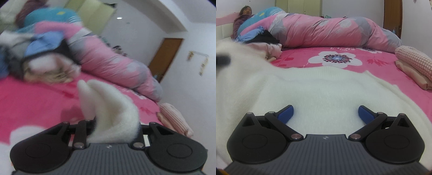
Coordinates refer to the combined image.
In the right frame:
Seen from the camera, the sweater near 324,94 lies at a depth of 14.7 cm.
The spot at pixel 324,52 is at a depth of 53.0 cm.
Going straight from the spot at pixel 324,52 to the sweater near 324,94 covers 42.6 cm.
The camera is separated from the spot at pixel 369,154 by 3.9 cm.
